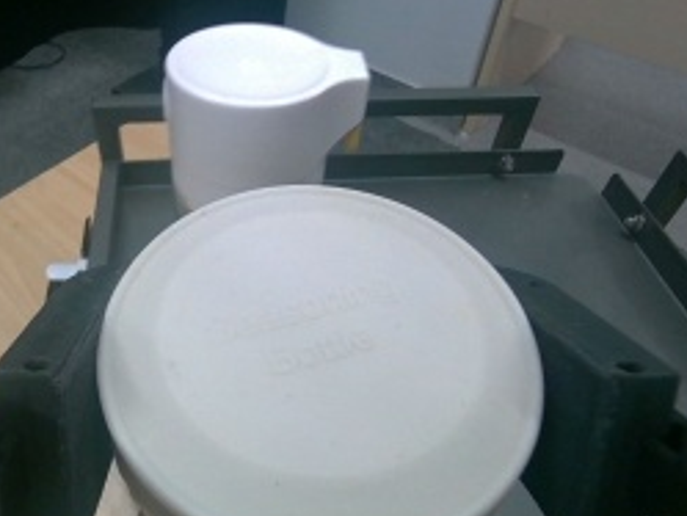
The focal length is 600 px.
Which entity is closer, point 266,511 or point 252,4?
point 266,511

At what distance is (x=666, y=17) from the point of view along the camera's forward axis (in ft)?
4.585

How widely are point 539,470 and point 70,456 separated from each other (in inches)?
2.57

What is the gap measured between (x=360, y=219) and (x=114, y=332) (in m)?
0.045

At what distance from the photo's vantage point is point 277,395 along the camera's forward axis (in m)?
0.078

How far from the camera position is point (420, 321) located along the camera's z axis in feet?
0.292

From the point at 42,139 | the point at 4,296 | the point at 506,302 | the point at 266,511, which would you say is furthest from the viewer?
the point at 42,139

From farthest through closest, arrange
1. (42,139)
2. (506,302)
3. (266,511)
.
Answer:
(42,139) > (506,302) > (266,511)

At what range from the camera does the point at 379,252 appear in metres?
0.097

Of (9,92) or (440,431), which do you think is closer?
(440,431)

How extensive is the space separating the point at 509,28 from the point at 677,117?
0.741 metres

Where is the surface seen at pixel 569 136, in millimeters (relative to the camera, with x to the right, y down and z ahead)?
(653, -357, 1896)

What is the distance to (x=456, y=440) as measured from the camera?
0.253ft

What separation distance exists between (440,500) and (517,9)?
1.634 meters

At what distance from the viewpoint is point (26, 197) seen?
55.4cm

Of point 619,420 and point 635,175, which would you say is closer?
point 619,420

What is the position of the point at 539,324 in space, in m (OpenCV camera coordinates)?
(0.027, 0.010, 0.091)

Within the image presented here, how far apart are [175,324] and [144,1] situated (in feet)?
6.337

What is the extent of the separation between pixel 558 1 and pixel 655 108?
29.75 inches

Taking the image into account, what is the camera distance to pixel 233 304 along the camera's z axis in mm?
87

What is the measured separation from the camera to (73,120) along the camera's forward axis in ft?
5.390

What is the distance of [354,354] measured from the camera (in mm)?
84

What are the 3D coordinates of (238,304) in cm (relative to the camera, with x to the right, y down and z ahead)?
(-1.5, 0.7, 8.7)
